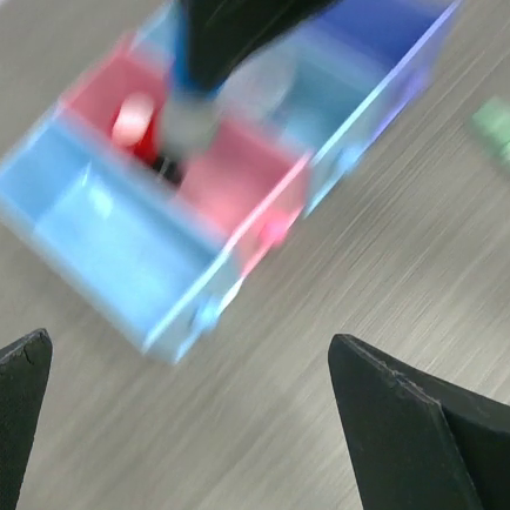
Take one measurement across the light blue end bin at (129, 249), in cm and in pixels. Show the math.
Physical size ≈ 18.3 cm
Opposite edges: (19, 146), (213, 326)
Apparent size = √((213 − 19)² + (326 − 146)²) = 265 px
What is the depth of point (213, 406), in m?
0.317
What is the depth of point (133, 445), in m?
0.317
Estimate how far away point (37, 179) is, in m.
0.345
